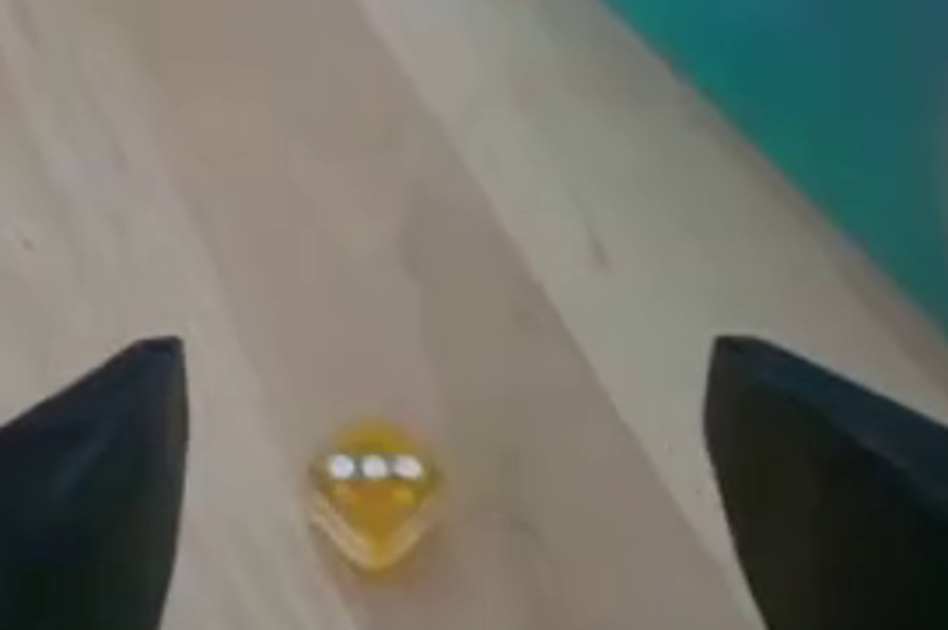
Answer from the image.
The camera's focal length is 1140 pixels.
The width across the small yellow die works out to 0.8 in.
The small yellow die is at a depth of 6.3 in.
